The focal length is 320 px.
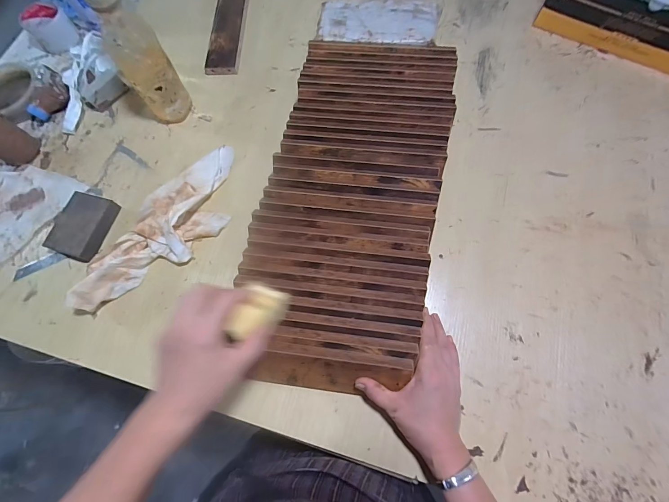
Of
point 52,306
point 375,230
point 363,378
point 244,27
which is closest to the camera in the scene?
point 363,378

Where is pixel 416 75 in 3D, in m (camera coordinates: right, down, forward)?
(0.131, -0.280, 0.511)

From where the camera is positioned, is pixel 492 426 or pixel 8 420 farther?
pixel 8 420

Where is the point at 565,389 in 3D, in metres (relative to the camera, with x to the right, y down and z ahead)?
(0.296, 0.177, 0.411)

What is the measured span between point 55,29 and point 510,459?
1.11m

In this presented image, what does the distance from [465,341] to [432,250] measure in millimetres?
137

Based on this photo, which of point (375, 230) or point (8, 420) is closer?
point (375, 230)

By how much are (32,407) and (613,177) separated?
194.7cm

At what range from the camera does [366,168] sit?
47.1cm

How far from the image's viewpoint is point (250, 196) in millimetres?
533

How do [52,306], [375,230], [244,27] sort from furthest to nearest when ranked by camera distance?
1. [244,27]
2. [52,306]
3. [375,230]

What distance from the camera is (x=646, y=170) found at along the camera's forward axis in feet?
1.73

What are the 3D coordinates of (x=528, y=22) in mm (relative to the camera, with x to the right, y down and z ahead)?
(385, -453, 638)

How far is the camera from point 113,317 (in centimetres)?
47.6

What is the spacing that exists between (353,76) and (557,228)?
1.297 feet

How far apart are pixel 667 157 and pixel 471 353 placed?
47.7 cm

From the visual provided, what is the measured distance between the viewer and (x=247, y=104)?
23.39 inches

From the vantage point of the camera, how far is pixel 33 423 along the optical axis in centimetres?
124.3

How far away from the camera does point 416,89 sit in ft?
1.66

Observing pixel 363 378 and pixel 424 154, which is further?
pixel 424 154

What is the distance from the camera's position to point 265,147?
56.3 centimetres

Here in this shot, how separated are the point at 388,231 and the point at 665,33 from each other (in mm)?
591

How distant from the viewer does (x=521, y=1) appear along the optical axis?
65.6 cm
